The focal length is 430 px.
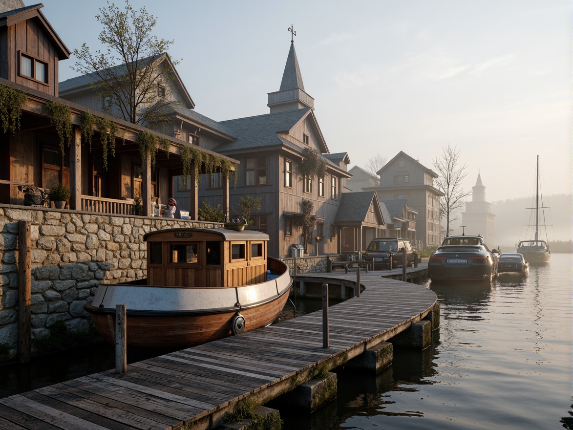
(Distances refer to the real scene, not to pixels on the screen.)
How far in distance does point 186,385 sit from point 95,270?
6483 millimetres

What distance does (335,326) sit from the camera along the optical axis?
9353 millimetres

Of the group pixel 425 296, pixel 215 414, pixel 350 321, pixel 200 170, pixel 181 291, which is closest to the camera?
pixel 215 414

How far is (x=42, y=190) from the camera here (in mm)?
11784

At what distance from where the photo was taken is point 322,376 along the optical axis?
264 inches

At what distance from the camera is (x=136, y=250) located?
40.5ft

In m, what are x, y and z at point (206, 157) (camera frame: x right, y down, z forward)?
(-3.04, -2.20, 16.26)

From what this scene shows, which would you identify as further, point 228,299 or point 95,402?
point 228,299

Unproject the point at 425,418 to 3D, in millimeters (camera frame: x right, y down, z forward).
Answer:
(2036, 2987, 6295)

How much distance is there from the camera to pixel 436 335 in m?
11.7

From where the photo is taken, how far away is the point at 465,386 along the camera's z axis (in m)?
7.62

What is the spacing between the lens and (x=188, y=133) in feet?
80.8

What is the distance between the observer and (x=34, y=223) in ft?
31.1

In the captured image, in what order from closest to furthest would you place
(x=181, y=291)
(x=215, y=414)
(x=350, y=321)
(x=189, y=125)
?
1. (x=215, y=414)
2. (x=181, y=291)
3. (x=350, y=321)
4. (x=189, y=125)

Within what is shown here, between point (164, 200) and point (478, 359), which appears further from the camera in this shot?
point (164, 200)

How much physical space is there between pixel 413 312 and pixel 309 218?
15792mm

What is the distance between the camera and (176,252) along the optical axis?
9850 millimetres

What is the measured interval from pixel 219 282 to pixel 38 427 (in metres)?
5.08

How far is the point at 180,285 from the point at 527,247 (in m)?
42.0

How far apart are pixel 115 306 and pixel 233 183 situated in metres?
17.3

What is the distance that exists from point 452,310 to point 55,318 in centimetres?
1249

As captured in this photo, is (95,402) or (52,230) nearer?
(95,402)

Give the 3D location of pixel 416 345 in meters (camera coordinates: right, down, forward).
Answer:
(3.10, 3.10, 10.22)
